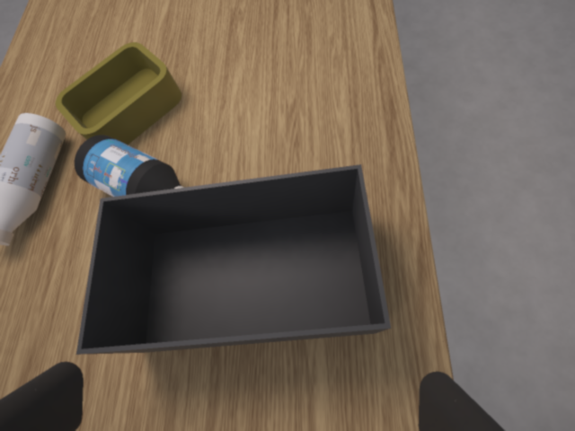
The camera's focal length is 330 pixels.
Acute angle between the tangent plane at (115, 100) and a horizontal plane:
0°
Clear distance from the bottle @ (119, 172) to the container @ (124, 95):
1.2 centimeters
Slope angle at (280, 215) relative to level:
89°
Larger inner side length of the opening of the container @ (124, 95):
12.1 centimeters
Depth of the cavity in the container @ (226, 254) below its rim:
9.3 centimeters
